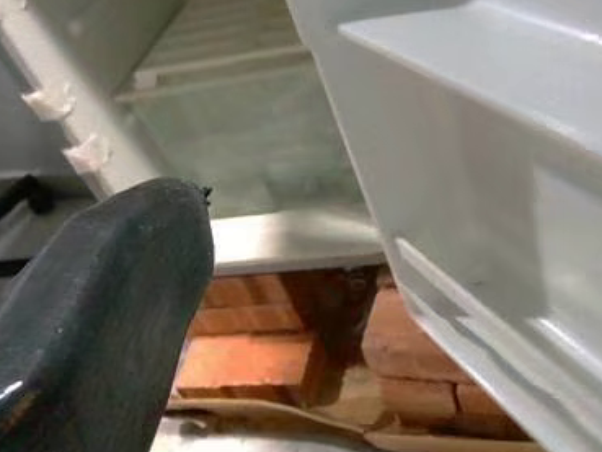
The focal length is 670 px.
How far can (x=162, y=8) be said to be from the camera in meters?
0.93

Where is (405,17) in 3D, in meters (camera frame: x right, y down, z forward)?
(0.071, -0.144, 0.443)

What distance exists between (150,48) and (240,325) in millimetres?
422

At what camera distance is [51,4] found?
0.75 meters

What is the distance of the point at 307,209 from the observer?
0.90 meters

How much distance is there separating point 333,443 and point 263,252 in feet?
0.93

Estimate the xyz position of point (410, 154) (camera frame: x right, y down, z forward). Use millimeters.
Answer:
(90, -59, 540)

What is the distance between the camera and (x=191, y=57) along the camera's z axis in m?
0.80

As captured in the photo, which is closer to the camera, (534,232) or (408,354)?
(534,232)

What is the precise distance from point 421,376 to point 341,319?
26.8 centimetres

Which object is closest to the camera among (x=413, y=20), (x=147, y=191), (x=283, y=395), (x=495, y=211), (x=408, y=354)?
(x=147, y=191)

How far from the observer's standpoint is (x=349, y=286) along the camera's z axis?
1.09m

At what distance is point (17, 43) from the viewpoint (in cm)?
71.1

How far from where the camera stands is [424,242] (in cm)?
59.4

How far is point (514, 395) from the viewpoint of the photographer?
1.858 ft

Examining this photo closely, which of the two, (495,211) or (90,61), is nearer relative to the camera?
(495,211)

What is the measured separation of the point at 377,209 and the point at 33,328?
20.85 inches

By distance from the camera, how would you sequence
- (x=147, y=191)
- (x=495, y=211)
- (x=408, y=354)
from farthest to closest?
(x=408, y=354) > (x=495, y=211) > (x=147, y=191)

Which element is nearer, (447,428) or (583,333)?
(583,333)

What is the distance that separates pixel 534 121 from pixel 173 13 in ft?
2.41

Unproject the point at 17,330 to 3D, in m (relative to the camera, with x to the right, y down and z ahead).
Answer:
(-0.026, 0.010, 0.066)

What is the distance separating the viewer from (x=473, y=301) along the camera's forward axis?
570 millimetres

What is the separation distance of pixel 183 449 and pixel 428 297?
541mm
